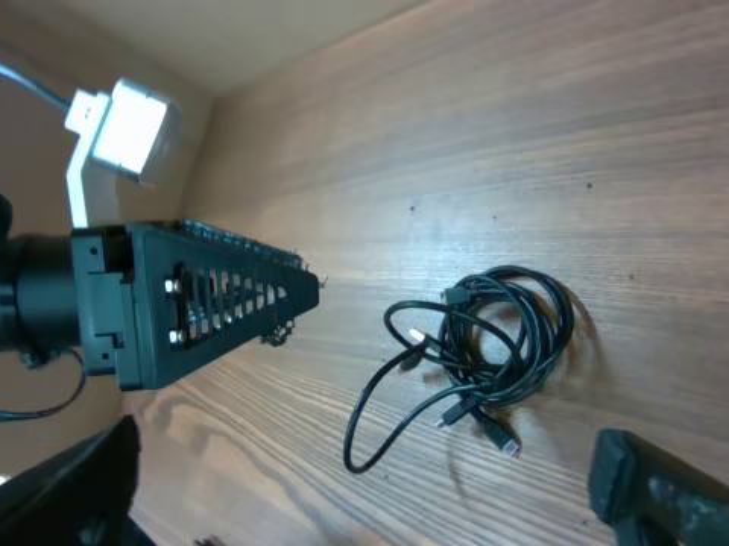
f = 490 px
- So how far is point x=624, y=140 from point x=583, y=226?
A. 0.170m
B. 0.366m
C. 0.079m
D. 0.037m
- C
- Is it the case that point x=624, y=140 is closer to the camera than point x=120, y=449?
A. No
B. Yes
- A
- What is the direct line distance between point x=120, y=449 and point x=545, y=458?
A. 0.597m
B. 1.006m
C. 0.355m
- C
- Check the photo: how much farther is point x=545, y=458 than point x=120, y=472?
A. 0.283m
B. 0.198m
- A
- Point x=91, y=308 is how far from the camera?
A. 0.201m
B. 0.402m
C. 0.802m
D. 0.101m
- A
- Tell me the distance from the camera to point x=583, y=226.
A. 0.404m
B. 0.256m
- A
